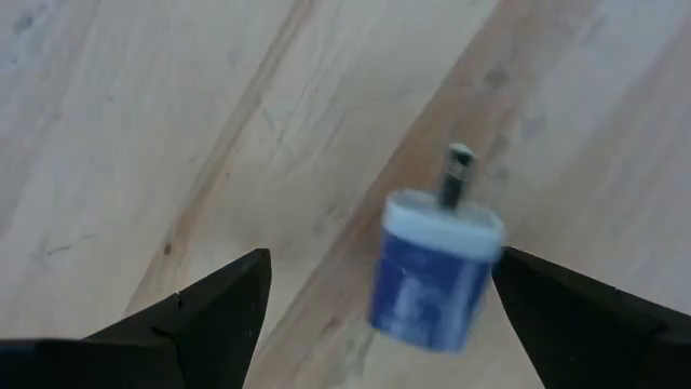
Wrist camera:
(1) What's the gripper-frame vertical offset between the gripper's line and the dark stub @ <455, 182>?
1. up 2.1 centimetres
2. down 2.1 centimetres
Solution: 1. up 2.1 centimetres
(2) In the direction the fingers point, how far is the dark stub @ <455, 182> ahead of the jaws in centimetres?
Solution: 1.2 centimetres.
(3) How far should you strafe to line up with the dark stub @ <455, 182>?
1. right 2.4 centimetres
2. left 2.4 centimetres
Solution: 1. right 2.4 centimetres
